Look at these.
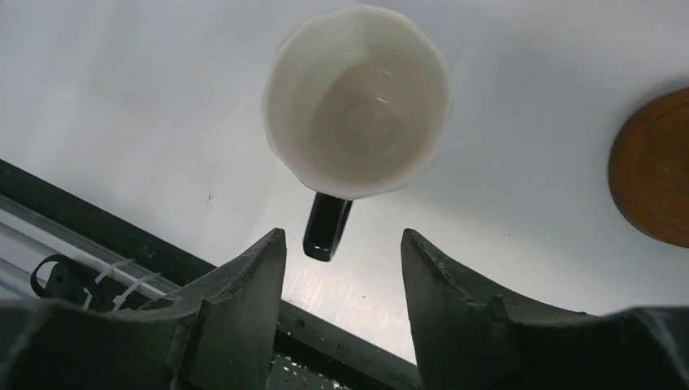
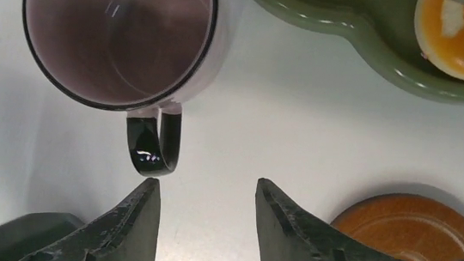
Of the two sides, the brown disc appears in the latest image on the right.
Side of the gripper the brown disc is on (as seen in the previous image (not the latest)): right
